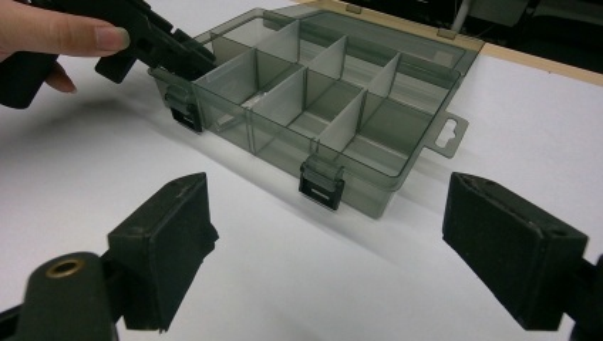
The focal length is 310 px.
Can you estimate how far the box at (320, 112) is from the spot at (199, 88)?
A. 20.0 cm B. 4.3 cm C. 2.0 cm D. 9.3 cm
D
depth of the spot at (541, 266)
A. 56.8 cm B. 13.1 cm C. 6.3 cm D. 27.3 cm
C
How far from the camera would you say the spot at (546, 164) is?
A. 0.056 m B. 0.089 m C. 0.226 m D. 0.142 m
C
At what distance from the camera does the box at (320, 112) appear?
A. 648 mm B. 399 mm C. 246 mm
C
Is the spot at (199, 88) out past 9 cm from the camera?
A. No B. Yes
B
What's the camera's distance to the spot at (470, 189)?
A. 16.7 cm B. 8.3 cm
B
